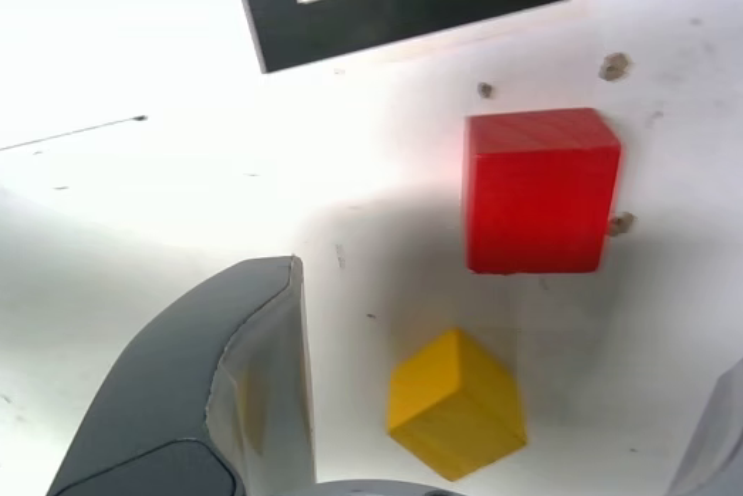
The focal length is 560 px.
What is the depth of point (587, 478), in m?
0.276
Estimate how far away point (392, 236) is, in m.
0.221
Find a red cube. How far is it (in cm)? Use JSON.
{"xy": [541, 188], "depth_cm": 15.9}
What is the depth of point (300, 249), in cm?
23.3
